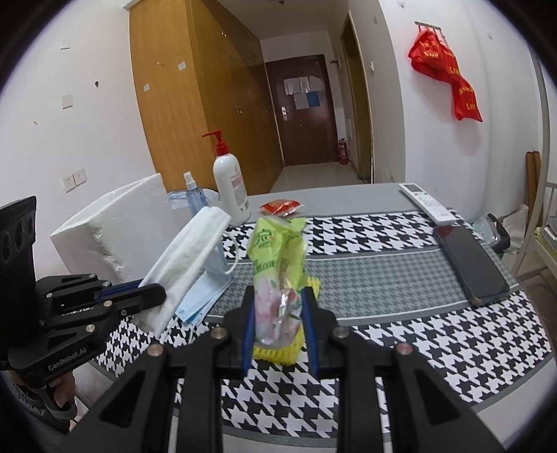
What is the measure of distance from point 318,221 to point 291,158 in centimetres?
366.5

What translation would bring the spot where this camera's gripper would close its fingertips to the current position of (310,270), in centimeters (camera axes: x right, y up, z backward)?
(4.2, -0.9, -15.6)

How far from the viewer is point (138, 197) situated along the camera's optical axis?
10.16 inches

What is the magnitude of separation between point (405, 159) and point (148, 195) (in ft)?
4.382

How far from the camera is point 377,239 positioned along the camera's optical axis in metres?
0.316

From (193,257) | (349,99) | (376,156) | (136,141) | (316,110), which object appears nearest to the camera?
(193,257)

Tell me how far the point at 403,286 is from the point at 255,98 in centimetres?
284.5

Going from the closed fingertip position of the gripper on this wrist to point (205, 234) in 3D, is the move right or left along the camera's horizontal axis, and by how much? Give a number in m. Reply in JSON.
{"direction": "left", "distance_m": 0.059}

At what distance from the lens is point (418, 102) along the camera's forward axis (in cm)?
86.9

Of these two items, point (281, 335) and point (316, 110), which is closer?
point (281, 335)

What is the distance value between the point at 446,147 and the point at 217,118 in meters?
1.643

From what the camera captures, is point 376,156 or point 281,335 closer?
point 281,335

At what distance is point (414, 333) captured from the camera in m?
0.169

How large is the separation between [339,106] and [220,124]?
8.551 ft

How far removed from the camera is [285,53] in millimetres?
2691

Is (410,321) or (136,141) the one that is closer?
(410,321)

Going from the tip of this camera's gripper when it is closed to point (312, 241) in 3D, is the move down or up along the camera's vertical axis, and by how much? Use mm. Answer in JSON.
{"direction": "up", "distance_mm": 29}

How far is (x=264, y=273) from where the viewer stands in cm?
10.7

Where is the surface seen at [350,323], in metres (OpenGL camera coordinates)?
(0.076, -0.091, -0.203)

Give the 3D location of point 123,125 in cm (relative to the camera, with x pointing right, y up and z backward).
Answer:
(-114.8, 82.1, -110.4)

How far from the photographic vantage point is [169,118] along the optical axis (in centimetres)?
126.4

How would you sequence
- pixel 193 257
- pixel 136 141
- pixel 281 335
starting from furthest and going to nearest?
pixel 136 141
pixel 193 257
pixel 281 335

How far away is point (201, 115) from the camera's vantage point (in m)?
1.240

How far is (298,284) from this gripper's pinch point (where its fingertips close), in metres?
0.019

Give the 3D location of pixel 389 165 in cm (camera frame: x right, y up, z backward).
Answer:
(85.4, 55.1, -142.7)

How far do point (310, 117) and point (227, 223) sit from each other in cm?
380.6

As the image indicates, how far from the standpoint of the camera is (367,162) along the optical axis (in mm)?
2521
